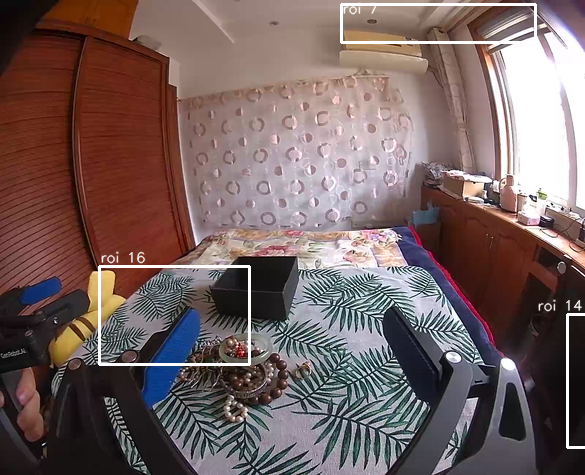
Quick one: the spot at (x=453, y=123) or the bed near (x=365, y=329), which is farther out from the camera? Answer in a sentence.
The spot at (x=453, y=123) is further.
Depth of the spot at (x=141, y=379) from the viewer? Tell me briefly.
0.2 feet.
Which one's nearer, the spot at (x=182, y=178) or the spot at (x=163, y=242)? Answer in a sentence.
The spot at (x=163, y=242) is nearer the lens.
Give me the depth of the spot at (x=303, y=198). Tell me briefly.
Somewhere near 7.2 feet.
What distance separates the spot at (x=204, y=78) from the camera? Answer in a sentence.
It's 5.9 feet away.
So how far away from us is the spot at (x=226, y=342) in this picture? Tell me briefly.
0.9 feet from the camera.
